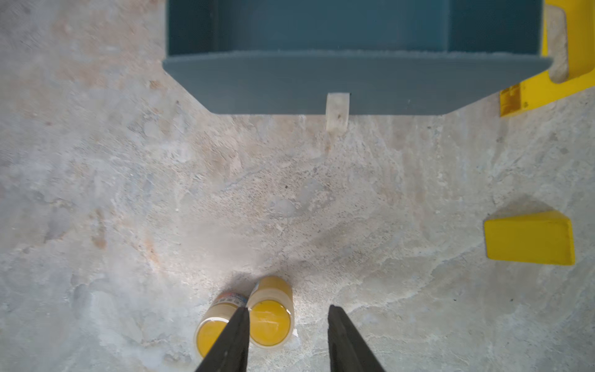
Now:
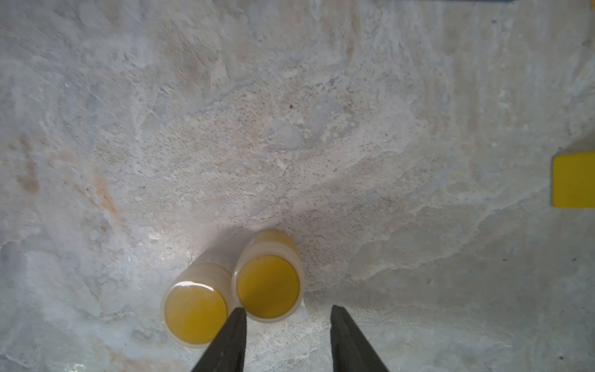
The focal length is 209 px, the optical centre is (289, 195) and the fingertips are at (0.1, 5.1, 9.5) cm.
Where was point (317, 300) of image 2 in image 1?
[308, 332]
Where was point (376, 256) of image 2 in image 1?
[352, 297]
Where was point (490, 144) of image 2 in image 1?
[435, 212]
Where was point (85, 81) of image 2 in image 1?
[144, 172]
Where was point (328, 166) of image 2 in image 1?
[314, 228]
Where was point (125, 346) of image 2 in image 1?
[158, 367]
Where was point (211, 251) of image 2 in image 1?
[227, 292]
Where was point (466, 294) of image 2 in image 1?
[427, 327]
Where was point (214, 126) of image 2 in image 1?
[232, 201]
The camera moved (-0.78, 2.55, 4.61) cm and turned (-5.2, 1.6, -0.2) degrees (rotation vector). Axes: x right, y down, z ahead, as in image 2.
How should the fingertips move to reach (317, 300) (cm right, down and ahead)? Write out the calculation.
Match in image 1: (308, 332)
Lens distortion: small
With the camera's turn undone = (308, 332) rotated by (5.2, -1.6, 0.2) degrees = (301, 306)
Disparity in x = 301 − 317 = -16 px
Pixels from centre = 301 − 289 = 12 px
Depth = (focal length × move right − pixels from centre × move ahead) / disparity = (209 × (-0.78) − 12 × 4.61) / (-16) = (-163.02 − 55.32) / (-16) = -218.34 / (-16) = 13.6 cm
Right of the camera ≈ 1.9 cm
Down from the camera ≈ 6.4 cm
Offset = (right, down, depth) − fingertips = (1.9, 6.4, 13.6) − (0.1, 5.1, 9.5) = (1.8, 1.3, 4.1) cm
Between the fingers? no
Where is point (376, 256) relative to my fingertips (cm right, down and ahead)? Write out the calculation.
Match in image 1: (352, 297)
Lens distortion: small
With the camera's turn undone = (352, 297) rotated by (5.2, -1.6, 0.2) degrees = (343, 274)
Disparity in x = 343 − 376 = -33 px
Pixels from centre = 343 − 289 = 54 px
Depth = (focal length × move right − pixels from centre × move ahead) / disparity = (209 × (-0.78) − 54 × 4.61) / (-33) = (-163.02 − 248.94) / (-33) = -411.96 / (-33) = 12.5 cm
Right of the camera ≈ 5.2 cm
Down from the camera ≈ 3.4 cm
Offset = (right, down, depth) − fingertips = (5.2, 3.4, 12.5) − (0.1, 5.1, 9.5) = (5.1, -1.7, 3.0) cm
Between the fingers? no
